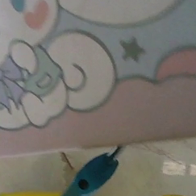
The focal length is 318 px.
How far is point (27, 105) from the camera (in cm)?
9.6
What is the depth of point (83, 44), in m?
0.08
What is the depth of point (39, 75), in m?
0.09
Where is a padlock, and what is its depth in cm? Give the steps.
Pixel: (88, 181)
Edges: (82, 167), (101, 186)
Apparent size = √((101 − 82)² + (186 − 167)²) = 27 px
Physical size ≈ 1.1 cm
Depth = focal length × physical size ÷ apparent size = 318 × 1.1 ÷ 27 = 13.0 cm
